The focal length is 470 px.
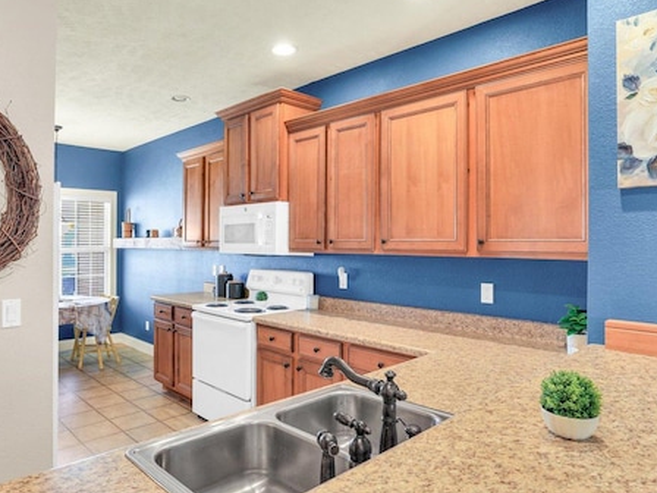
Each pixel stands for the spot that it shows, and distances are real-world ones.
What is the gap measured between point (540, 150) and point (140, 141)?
5.20 m

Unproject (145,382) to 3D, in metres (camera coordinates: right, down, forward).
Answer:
(-1.94, 1.44, 4.89)

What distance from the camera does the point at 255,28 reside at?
9.65 ft

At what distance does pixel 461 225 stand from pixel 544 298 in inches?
24.5

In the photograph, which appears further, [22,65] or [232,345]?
[232,345]

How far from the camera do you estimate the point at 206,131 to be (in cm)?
528

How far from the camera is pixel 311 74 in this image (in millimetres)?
3806

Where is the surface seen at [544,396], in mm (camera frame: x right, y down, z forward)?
(449, 314, 1020)

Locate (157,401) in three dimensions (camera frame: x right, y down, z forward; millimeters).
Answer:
(-1605, 1448, 4326)

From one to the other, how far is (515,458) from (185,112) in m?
4.65

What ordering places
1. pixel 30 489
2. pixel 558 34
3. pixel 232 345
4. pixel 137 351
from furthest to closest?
pixel 137 351, pixel 232 345, pixel 558 34, pixel 30 489

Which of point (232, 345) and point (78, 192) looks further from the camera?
point (78, 192)

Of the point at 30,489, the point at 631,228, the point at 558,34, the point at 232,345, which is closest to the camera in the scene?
the point at 30,489

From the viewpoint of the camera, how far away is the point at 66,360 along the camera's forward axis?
570 centimetres

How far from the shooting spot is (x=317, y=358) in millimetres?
2971

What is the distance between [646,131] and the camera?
177 centimetres

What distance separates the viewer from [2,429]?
1.99 m

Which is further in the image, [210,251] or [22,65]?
[210,251]

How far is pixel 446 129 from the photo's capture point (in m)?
2.74

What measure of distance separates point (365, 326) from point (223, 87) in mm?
2444

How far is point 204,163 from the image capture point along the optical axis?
186 inches

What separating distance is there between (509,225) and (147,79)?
3043mm

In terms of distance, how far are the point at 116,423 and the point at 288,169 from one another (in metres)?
2.50
